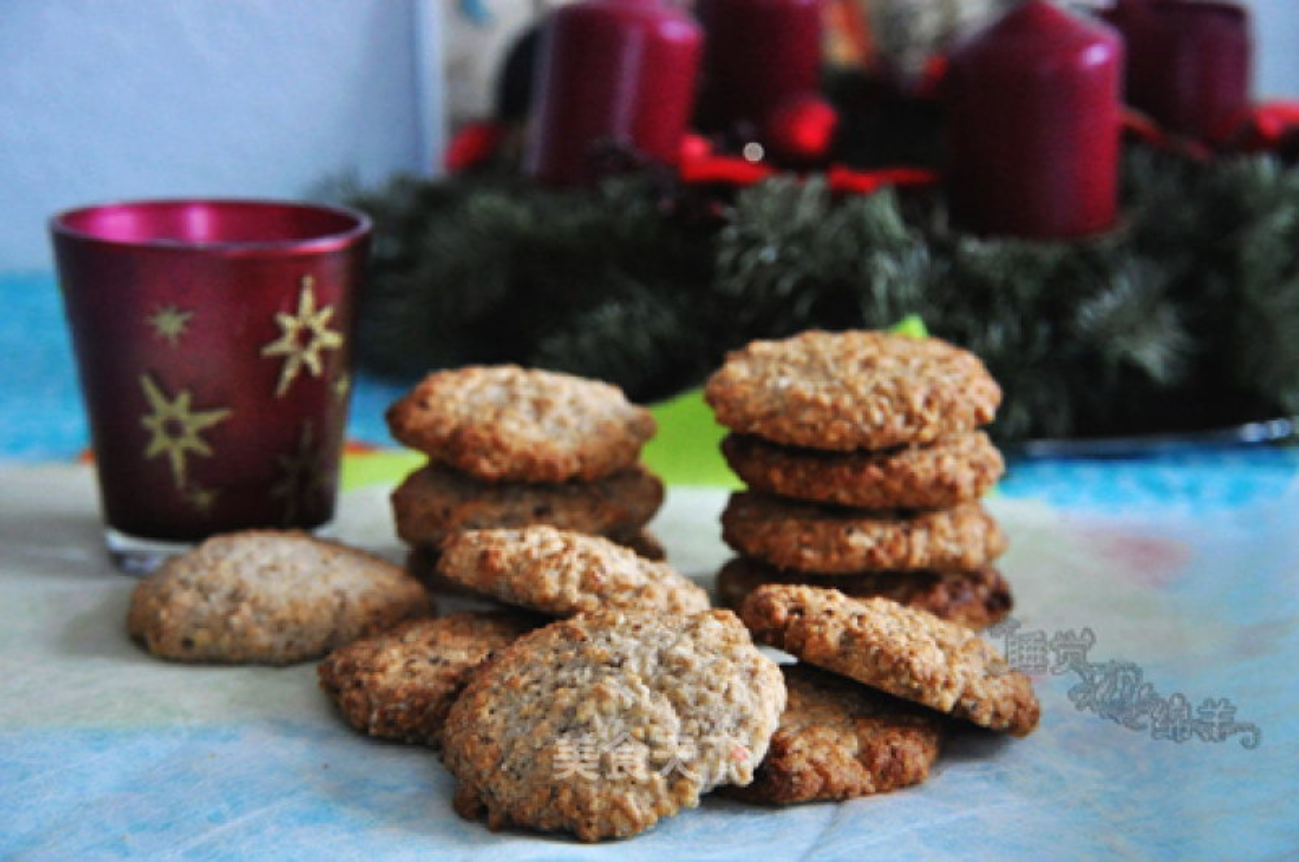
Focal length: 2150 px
From this vantage point, how far off is the red glass candle holder at [210, 362]? -> 49.0 centimeters.
From this vantage point, how far off is the stack of cookies at [861, 471]? -> 45.7 centimeters.
From this vantage point, how far off is the red berry ornament at [801, 130]? -> 66.3 centimeters.
